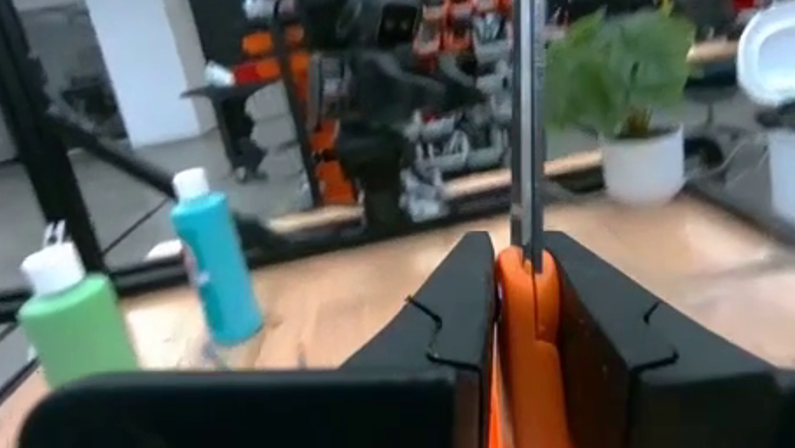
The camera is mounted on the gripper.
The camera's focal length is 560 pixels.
- If a tracker's offset is estimated x minus true x (rightward positive), and it put the estimate on the blue paint bottle at column 201, row 212 when the truth was the white cap at column 55, row 270, is the offset positive or negative?
[a] positive
[b] negative
- a
- Taking image rows numbered from the top, is the row of the blue paint bottle at column 201, row 212 minus the row of the green bottle at column 74, row 326 positive or negative?
[a] positive
[b] negative
- b
- Would a hand coming straight in from the right edge of the frame pass the white cap at column 55, row 270's horizontal position before reaching the blue paint bottle at column 201, row 212's?
[a] yes
[b] no
- b
- Cutting a taut straight cable from the camera to each object, which object, the blue paint bottle at column 201, row 212 or the green bottle at column 74, row 326, gets the longer cable?
[a] the blue paint bottle
[b] the green bottle
- a
